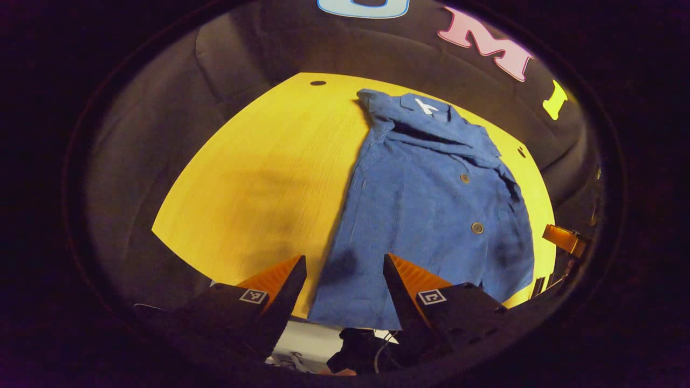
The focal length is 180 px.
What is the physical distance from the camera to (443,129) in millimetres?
290

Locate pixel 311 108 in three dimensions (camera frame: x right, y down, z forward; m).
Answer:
(-0.080, -0.246, 0.357)

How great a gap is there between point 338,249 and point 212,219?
199 millimetres

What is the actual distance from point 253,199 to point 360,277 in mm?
189

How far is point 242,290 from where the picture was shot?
0.237 feet

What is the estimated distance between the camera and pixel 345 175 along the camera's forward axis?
25.4 centimetres

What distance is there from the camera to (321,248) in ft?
0.647

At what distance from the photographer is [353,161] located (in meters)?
0.269

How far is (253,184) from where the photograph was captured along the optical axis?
9.45 inches

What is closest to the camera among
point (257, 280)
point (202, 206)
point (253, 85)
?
point (257, 280)

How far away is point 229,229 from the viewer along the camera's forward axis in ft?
0.659

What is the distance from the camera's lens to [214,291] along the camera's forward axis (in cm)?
6.2

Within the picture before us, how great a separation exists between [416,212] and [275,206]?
0.636ft

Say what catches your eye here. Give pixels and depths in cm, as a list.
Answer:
- wooden table [259,178]: 24.7 cm
- blue buttoned shirt [431,205]: 22.5 cm

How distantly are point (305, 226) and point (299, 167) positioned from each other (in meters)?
0.108

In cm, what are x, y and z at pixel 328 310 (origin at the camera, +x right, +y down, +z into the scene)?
(-1.9, 13.8, 15.1)

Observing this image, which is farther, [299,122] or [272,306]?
[299,122]
